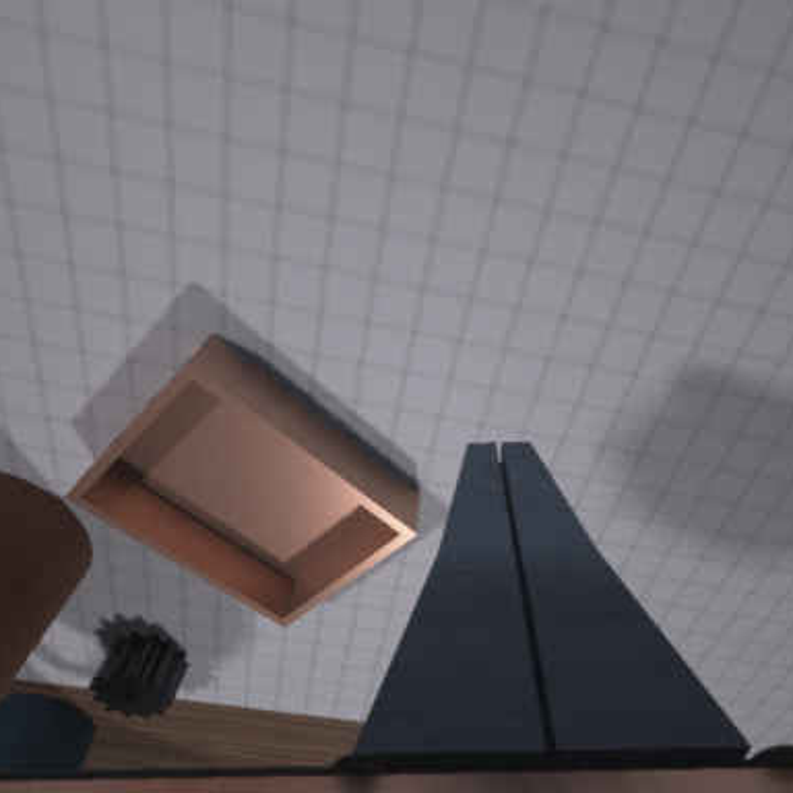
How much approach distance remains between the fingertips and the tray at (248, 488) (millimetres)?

90 mm

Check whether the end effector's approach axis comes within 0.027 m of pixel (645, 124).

No

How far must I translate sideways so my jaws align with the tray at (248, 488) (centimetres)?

8.6 cm to the left

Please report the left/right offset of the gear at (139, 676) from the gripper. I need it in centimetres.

15.0 cm to the left

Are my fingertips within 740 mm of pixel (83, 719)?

Yes

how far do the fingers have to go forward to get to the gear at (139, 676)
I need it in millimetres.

69 mm

